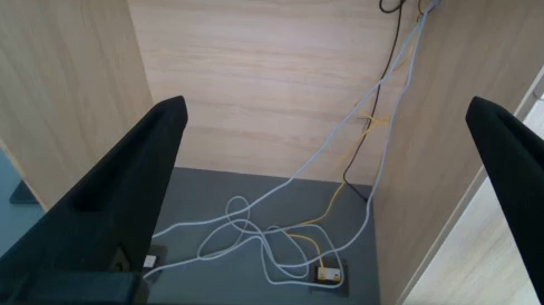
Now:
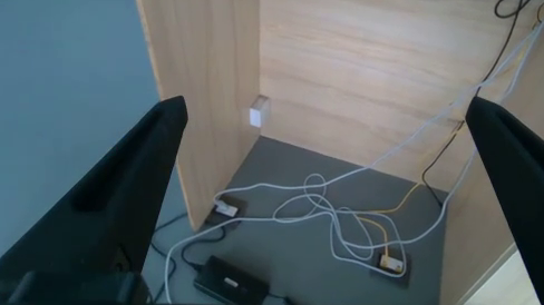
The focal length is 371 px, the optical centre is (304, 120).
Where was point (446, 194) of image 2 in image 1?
[370, 188]
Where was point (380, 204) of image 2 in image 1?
[308, 214]
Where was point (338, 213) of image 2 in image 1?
[266, 234]
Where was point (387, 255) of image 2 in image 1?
[323, 266]
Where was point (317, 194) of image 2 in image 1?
[241, 218]
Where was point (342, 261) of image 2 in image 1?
[279, 284]
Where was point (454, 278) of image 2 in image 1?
[390, 276]
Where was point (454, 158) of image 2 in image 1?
[370, 153]
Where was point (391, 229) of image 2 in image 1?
[323, 238]
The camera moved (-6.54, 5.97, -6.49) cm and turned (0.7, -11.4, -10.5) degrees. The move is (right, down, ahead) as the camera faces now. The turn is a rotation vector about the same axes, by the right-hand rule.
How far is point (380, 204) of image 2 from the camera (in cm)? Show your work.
Same point in image 1: (308, 214)
Lens distortion: small
Without the rotation = (308, 214) rotated by (-0.7, 11.4, 10.5) degrees = (364, 227)
Disparity in y = 227 − 204 = 23 px
Pixels from centre = 227 − 120 = 107 px
Depth = (focal length × move down − pixels from centre × move ahead) ÷ disparity = (371 × 5.97 − 107 × (-6.49)) ÷ 23 = (2214.87 − (-694.43)) ÷ 23 = 2909.3 ÷ 23 = 126.5 cm
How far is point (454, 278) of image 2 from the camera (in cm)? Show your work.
Same point in image 1: (390, 276)
Lens distortion: small
Without the rotation = (390, 276) rotated by (-0.7, 11.4, 10.5) degrees = (439, 312)
Disparity in y = 312 − 278 = 34 px
Pixels from centre = 312 − 120 = 192 px
Depth = (focal length × move down − pixels from centre × move ahead) ÷ disparity = (371 × 5.97 − 192 × (-6.49)) ÷ 34 = (2214.87 − (-1246.08)) ÷ 34 = 3460.95 ÷ 34 = 101.8 cm
